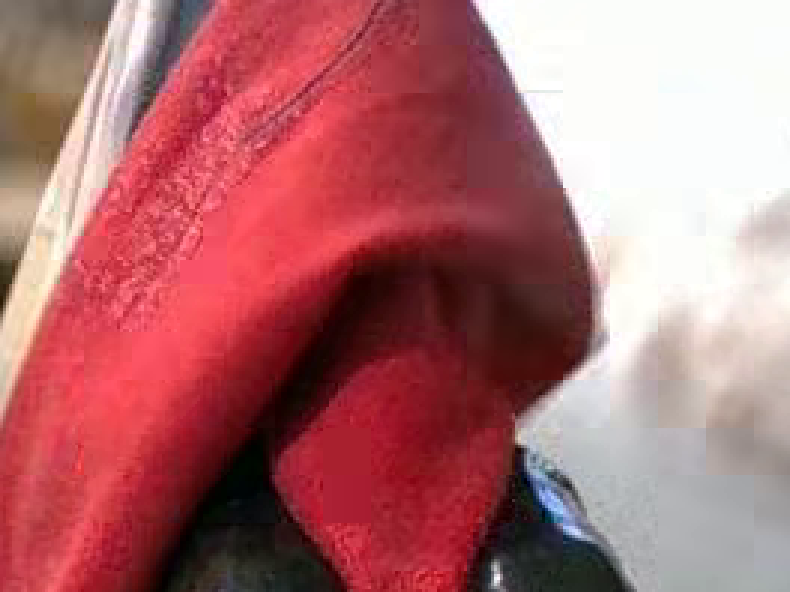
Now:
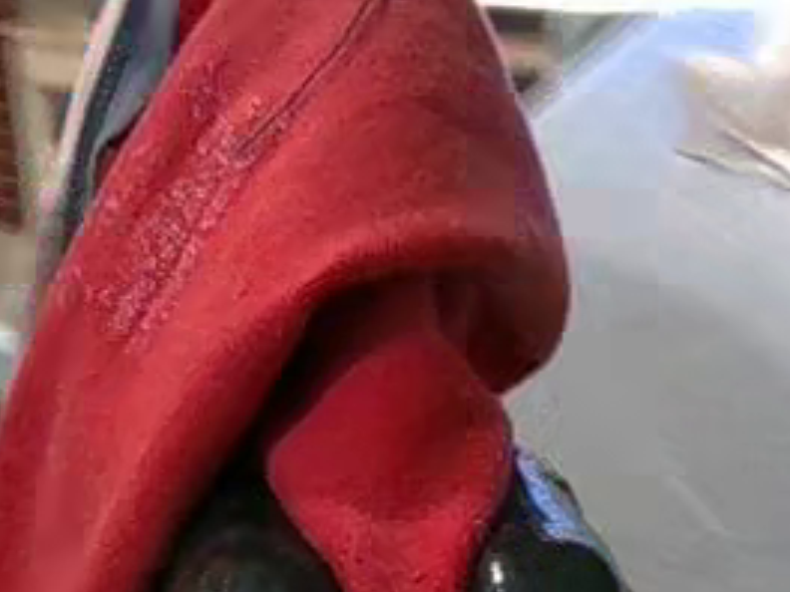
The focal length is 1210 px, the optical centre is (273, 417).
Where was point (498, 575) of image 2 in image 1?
on the gripper
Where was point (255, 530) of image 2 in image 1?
on the gripper
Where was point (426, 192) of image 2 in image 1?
on the gripper
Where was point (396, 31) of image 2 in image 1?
on the gripper
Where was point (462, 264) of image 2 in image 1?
on the gripper
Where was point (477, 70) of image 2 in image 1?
on the gripper
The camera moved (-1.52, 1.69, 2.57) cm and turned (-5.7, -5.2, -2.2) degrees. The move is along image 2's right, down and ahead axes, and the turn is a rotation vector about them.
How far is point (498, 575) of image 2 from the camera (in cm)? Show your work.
Same point in image 1: it moves with the camera, so can't triangulate
Estimated depth ≈ 6.8 cm
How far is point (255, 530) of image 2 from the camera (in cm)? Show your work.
Same point in image 1: it moves with the camera, so can't triangulate
Estimated depth ≈ 7.3 cm
